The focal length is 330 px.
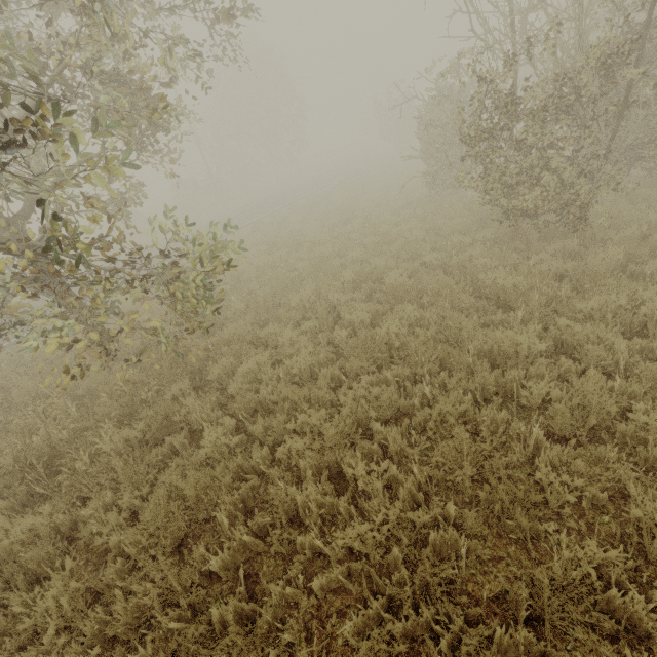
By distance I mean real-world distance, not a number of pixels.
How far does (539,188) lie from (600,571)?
22.1 ft

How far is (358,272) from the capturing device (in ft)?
25.8

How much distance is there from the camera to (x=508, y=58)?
5766 mm

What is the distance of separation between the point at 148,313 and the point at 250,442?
6757 mm

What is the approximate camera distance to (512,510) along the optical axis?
299 centimetres

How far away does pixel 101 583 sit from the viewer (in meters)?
3.37

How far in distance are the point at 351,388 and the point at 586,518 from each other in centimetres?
314

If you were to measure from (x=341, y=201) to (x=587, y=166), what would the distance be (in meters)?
12.7

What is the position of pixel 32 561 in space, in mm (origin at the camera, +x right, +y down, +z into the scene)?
(-3245, 2548, 3600)

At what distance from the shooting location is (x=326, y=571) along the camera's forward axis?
291 cm

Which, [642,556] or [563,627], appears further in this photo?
[642,556]

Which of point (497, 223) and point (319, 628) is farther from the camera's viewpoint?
point (497, 223)

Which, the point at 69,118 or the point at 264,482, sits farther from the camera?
the point at 264,482

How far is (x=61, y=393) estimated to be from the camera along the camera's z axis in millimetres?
6488

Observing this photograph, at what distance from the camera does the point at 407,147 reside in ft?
101

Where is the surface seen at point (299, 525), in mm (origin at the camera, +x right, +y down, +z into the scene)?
(-320, 2151, 3594)

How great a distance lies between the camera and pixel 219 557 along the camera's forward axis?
127 inches

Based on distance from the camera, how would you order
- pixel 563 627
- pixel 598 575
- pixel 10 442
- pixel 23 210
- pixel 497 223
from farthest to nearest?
pixel 497 223 → pixel 23 210 → pixel 10 442 → pixel 598 575 → pixel 563 627

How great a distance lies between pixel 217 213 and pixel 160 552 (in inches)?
1191

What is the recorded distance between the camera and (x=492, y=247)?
832 cm

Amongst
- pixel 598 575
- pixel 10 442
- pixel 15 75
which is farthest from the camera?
pixel 10 442

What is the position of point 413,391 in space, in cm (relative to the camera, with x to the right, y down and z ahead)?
(119, 89, 463)
